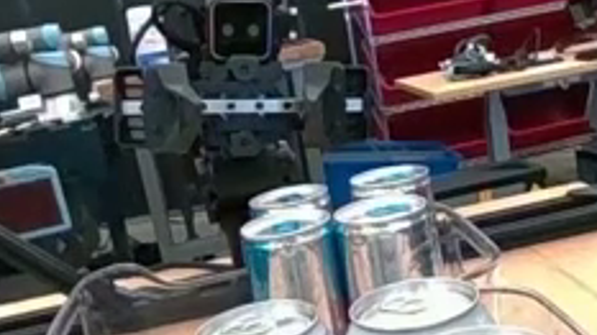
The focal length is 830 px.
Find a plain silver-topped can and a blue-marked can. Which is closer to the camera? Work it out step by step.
Plain silver-topped can: at (413, 308), depth ≈ 34.7 cm
Blue-marked can: at (288, 244), depth ≈ 45.4 cm
Depths: 34.7 < 45.4
Closer: plain silver-topped can
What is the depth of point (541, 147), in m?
3.533
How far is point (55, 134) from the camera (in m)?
2.698
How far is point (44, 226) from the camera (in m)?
2.754
